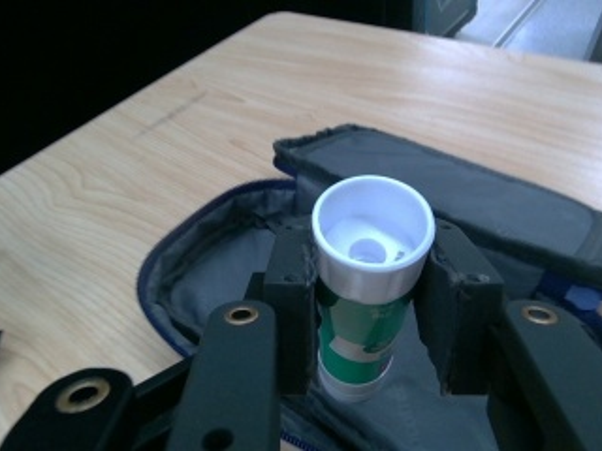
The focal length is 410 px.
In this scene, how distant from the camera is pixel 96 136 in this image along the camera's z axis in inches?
16.05

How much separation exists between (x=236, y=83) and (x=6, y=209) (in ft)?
0.773

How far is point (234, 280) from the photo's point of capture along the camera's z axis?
0.242 meters

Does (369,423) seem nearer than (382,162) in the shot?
Yes

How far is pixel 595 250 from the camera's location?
0.183 metres

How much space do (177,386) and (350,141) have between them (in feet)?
0.816

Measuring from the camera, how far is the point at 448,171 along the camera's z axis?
0.256m

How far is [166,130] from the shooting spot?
1.293 ft

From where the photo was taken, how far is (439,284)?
81 mm

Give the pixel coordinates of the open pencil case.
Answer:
(217, 273)

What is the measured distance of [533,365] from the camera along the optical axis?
5.6 centimetres

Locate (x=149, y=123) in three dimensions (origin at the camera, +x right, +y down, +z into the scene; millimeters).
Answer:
(-146, -99, 408)

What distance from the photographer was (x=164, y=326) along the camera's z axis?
7.79 inches

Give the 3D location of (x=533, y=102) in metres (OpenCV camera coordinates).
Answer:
(0.198, -0.105, 0.332)

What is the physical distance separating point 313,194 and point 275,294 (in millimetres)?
183

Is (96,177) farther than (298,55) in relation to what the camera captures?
No

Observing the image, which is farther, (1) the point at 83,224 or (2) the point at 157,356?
(1) the point at 83,224

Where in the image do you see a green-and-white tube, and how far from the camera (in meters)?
(362,326), 0.098 meters

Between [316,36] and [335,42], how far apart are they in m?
0.031
